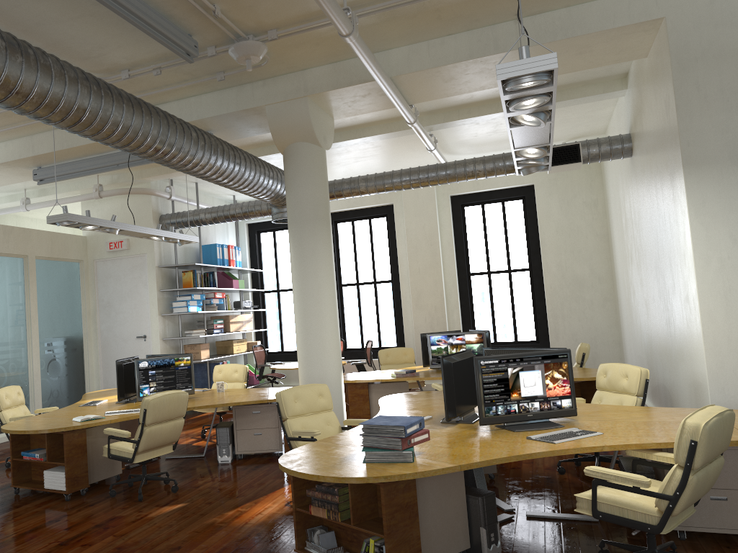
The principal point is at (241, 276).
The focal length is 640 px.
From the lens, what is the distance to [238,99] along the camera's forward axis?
7534mm

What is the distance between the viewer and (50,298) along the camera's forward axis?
11.5m

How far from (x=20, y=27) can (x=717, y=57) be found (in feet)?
20.2

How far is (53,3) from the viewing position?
5383 mm

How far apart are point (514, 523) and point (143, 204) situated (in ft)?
28.5

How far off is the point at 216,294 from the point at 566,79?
7.01 meters

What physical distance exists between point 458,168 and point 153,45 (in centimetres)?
492

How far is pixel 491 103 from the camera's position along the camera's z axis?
885 centimetres

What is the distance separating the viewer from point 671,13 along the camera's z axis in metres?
5.72

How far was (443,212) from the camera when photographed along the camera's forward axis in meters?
13.2

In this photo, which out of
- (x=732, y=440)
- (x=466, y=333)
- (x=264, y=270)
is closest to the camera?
(x=732, y=440)

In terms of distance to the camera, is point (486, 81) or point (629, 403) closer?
point (629, 403)

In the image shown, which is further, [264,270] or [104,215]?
[264,270]

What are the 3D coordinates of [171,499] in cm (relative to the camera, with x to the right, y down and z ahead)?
(-68, 215, 617)

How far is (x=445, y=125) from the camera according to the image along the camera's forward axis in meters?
9.27

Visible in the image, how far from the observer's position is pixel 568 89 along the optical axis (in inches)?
333

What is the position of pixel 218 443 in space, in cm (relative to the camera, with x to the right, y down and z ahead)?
(-28, 200, 762)

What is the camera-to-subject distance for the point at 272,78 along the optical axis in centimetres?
735

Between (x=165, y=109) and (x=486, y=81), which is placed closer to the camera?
(x=486, y=81)

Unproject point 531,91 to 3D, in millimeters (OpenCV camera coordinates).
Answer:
(1680, -1070, 3701)

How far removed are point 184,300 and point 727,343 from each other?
8.26 meters

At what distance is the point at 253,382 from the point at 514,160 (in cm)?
921

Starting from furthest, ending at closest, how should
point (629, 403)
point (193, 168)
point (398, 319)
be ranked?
point (398, 319), point (193, 168), point (629, 403)
